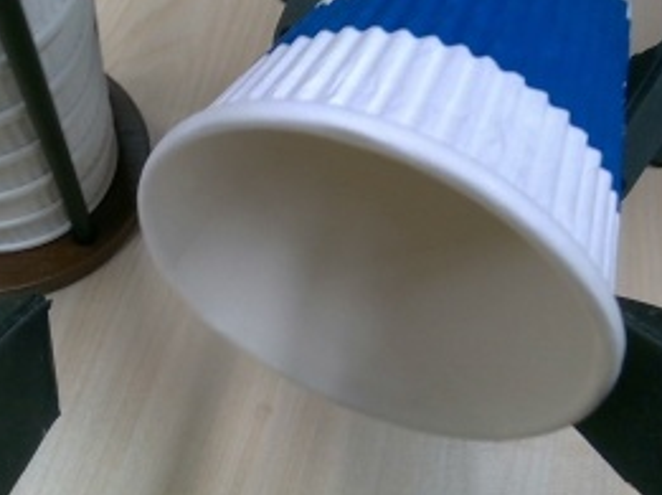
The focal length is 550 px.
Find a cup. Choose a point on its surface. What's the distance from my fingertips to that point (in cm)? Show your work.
Where the fingertips would meet: pixel (301, 313), depth ≈ 11.4 cm
Cup: pixel (452, 74), depth ≈ 6.9 cm
Forward = object depth - fingertip depth = 6.9 - 11.4 = -4.5 cm
Right of the fingertips ≈ 1.5 cm
Down from the fingertips ≈ -3.3 cm
Distance = √(forward² + right² + down²) = √((-4.5)² + 1.5² + (-3.3)²) = 5.8 cm
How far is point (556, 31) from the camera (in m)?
0.08
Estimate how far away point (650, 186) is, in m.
0.25
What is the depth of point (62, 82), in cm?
14.0
